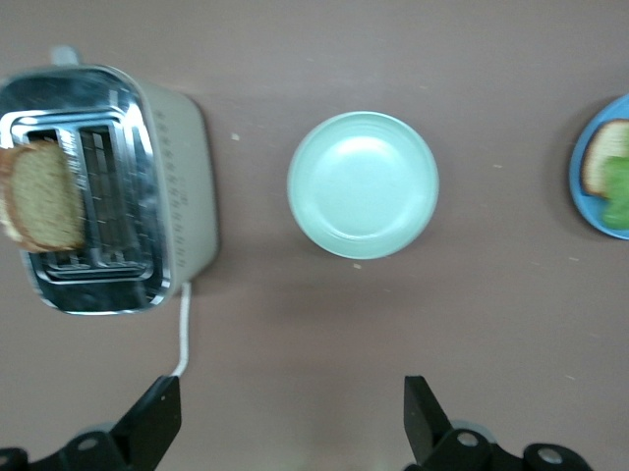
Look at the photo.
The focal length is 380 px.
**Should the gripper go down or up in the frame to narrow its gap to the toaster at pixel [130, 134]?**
up

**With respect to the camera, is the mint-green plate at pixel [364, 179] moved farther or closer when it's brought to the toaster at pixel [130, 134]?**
closer

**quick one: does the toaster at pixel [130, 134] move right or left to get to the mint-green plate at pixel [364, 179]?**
right

